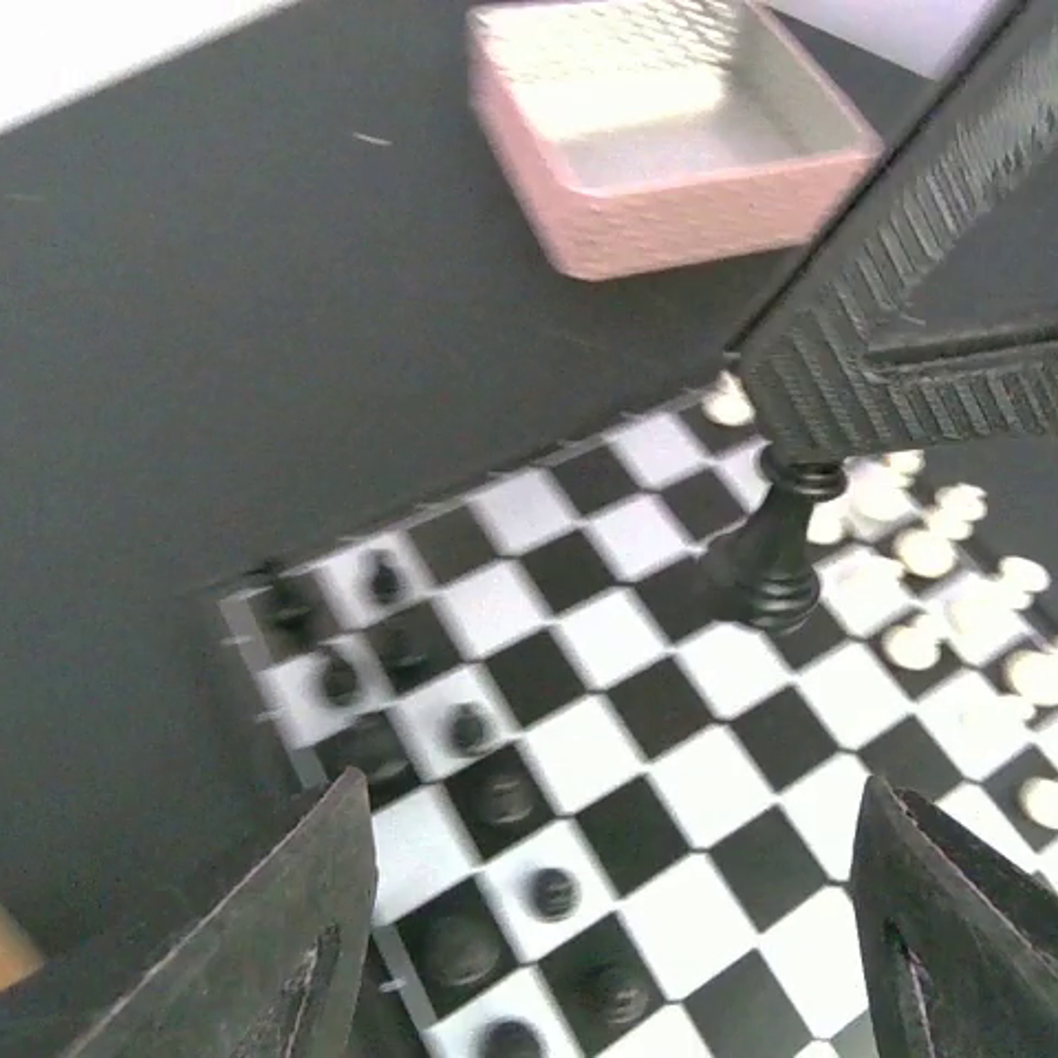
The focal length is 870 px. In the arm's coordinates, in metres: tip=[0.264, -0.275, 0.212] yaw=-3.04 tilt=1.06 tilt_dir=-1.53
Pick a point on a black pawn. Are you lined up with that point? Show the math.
Black pawn: at (463, 953)
Spot straight below the gripper: (548, 1016)
Offset right in the picture ≈ -0.026 m
Offset up in the picture ≈ 0.016 m
Picture right, in the arm's axes = (cos(yaw), sin(yaw)) = (cos(-3.04), sin(-3.04)) = (-0.995, -0.101)
Picture up, in the arm's axes = (-sin(yaw), cos(yaw)) = (0.101, -0.995)
Move = offset right * picture right + offset up * picture up = -0.026 * (-0.995, -0.101) + 0.016 * (0.101, -0.995) = (0.027, -0.013) m
Goal = tip + move = (0.264, -0.275) + (0.027, -0.013) = (0.291, -0.288) m
Length of the move = sqrt(0.027^2 + (-0.013)^2) = 0.030 m
Lined up (within 0.02 m)? 0.030 >= 0.02, so no
